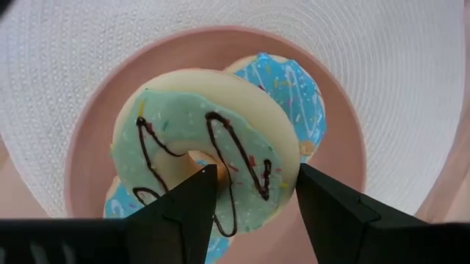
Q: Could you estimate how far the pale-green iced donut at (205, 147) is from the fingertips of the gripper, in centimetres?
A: 3.4 cm
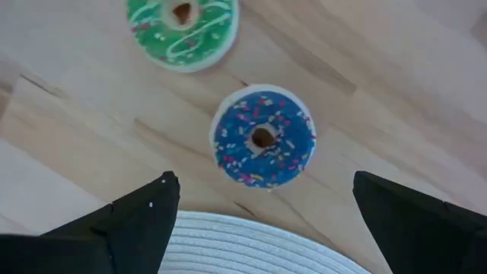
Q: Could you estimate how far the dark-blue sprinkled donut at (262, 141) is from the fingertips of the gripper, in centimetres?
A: 1.8 cm
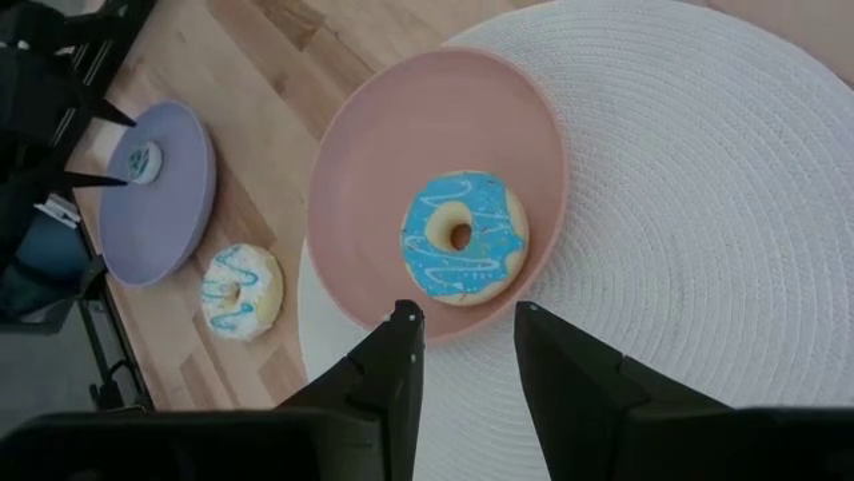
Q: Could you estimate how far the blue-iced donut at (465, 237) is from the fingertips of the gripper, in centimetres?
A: 16.7 cm
